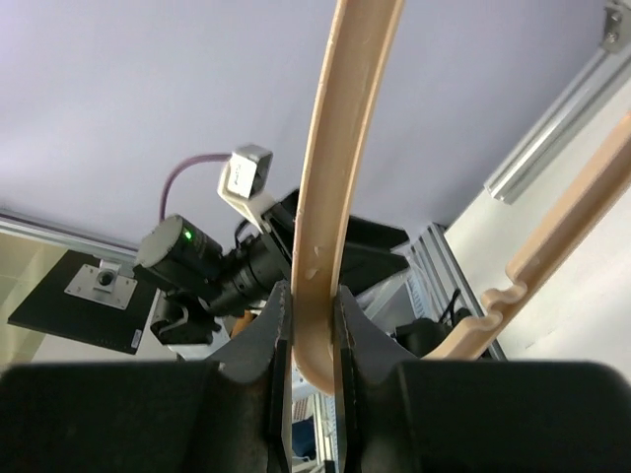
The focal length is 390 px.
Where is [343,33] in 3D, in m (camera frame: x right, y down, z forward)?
(0.006, -0.052, 0.096)

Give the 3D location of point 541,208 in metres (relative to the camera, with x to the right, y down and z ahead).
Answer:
(0.337, -0.049, 0.581)

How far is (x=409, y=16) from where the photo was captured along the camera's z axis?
0.525m

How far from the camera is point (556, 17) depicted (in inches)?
21.16

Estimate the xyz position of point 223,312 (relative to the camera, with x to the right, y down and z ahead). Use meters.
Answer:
(-0.098, 0.074, 0.395)

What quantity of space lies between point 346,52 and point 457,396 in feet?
0.296

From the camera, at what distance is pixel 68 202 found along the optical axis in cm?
71.0

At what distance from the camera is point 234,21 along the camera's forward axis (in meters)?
0.523

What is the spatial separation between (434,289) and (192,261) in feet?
1.723

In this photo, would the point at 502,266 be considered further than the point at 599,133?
Yes

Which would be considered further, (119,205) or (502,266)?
(119,205)

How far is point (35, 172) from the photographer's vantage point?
0.664 metres

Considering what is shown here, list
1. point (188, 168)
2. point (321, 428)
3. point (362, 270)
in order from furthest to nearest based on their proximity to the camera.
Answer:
1. point (321, 428)
2. point (188, 168)
3. point (362, 270)

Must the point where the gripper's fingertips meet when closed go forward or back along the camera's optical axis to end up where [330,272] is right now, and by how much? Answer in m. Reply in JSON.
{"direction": "back", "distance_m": 0.024}

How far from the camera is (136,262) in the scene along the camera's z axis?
365 millimetres

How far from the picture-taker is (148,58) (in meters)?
0.552

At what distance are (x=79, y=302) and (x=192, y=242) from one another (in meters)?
0.548

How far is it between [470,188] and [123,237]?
2.280 feet

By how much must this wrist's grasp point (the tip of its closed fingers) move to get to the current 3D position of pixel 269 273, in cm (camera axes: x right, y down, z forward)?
(-4.5, 1.1, 21.5)

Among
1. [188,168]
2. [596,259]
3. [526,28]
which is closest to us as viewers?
[596,259]

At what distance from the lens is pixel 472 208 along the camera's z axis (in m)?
0.722

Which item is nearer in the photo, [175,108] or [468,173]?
[175,108]

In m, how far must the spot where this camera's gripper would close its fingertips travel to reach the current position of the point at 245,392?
0.104

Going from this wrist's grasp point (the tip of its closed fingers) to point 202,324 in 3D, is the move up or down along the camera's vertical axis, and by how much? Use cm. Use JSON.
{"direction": "down", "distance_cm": 7.0}

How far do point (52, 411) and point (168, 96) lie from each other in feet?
2.110

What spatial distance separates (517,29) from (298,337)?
0.607 m

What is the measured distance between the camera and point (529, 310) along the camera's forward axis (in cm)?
54.6
